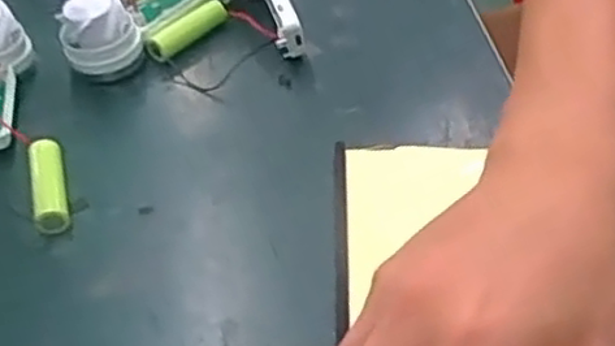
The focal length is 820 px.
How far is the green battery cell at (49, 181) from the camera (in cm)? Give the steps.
Edge pixels: (44, 138), (54, 234)
Actual span ≈ 4.5 cm
Span in the image = √((54 - 44)² + (234 - 138)²) = 97 px
Depth = focal length · actual span / span in the image = 820 · 4.5 / 97 = 38.0 cm
